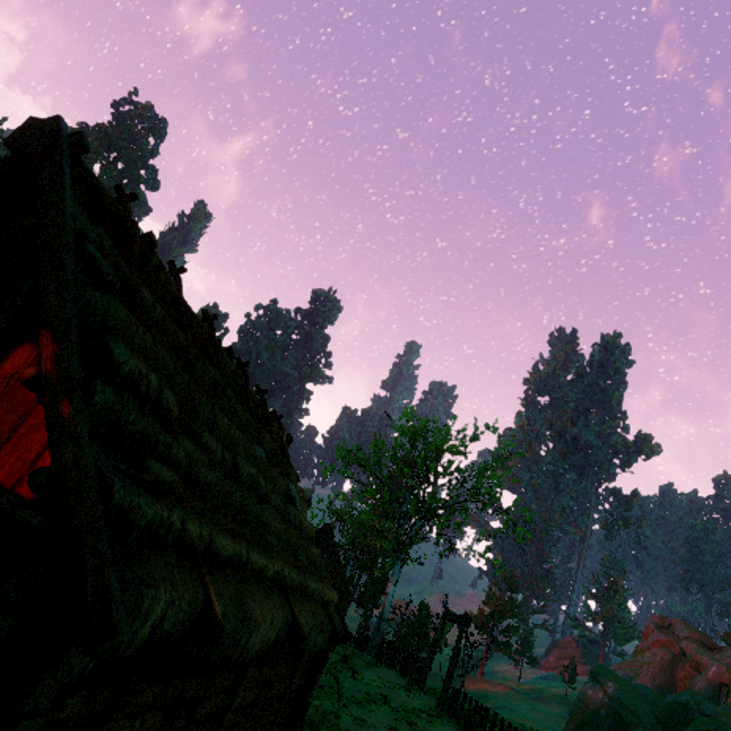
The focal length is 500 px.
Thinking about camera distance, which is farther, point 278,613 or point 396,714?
point 396,714

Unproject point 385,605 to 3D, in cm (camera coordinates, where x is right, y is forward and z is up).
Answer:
(125, 3229, -1483)

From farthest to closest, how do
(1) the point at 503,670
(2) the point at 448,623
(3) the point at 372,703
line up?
(1) the point at 503,670
(2) the point at 448,623
(3) the point at 372,703

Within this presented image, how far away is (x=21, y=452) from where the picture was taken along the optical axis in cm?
532

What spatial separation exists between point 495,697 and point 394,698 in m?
32.2

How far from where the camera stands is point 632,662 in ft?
160

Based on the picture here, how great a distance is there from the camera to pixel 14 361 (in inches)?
232

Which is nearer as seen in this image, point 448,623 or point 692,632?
point 448,623

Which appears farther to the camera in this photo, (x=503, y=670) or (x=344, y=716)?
(x=503, y=670)

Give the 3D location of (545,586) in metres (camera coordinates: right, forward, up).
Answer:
(27.71, 79.12, -33.68)

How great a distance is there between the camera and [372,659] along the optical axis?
1222 inches

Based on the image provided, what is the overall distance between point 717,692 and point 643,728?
12134 millimetres

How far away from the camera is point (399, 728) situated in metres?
18.8

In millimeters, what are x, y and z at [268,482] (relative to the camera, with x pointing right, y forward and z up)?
(-2267, 12074, -2725)

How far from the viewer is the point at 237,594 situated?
23.6ft

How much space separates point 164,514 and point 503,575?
6155cm

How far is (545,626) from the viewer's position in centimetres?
7743

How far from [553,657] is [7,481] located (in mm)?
90193

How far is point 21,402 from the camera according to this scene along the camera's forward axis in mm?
5605

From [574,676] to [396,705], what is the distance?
141 feet

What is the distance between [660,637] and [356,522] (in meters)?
32.4

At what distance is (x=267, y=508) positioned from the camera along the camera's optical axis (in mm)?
10658

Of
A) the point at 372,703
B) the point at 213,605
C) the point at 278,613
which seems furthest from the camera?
the point at 372,703
